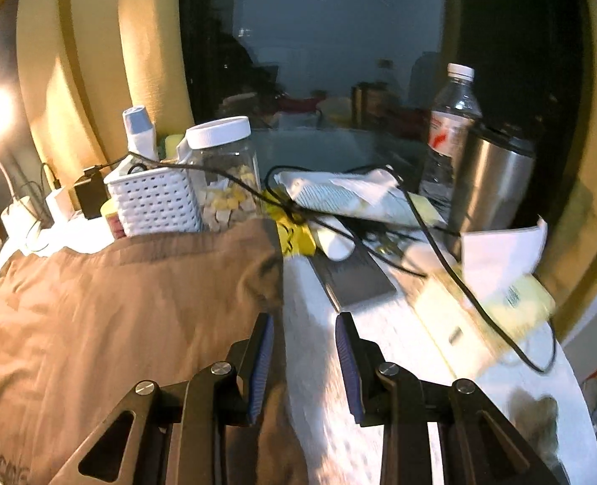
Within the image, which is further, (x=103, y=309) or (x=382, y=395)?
(x=103, y=309)

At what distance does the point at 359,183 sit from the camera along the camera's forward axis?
24.8 cm

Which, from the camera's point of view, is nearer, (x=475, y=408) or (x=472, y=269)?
(x=475, y=408)

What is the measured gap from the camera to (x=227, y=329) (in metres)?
0.191

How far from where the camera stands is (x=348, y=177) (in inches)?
10.58

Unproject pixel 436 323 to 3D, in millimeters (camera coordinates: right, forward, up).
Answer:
(115, 188, -67)

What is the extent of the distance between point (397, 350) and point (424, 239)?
0.144 meters

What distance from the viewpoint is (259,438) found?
12.8 cm

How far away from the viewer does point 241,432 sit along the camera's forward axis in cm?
12.8

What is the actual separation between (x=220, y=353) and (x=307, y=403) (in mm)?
74

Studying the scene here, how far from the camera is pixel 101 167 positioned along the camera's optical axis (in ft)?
0.952

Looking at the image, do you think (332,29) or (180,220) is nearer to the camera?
(180,220)

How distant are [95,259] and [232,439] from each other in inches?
11.56

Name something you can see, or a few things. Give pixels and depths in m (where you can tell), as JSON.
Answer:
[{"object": "clear jar", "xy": [224, 202]}, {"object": "steel tumbler", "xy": [492, 187], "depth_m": 0.210}, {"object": "white basket", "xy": [156, 200], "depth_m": 0.235}, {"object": "water bottle", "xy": [450, 124]}]

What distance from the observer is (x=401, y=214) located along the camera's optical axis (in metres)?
0.261

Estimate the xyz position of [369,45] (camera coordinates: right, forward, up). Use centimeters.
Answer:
(14.9, 42.2, 42.2)

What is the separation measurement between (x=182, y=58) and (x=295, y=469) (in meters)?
0.382

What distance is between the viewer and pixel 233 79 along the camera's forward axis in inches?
16.53
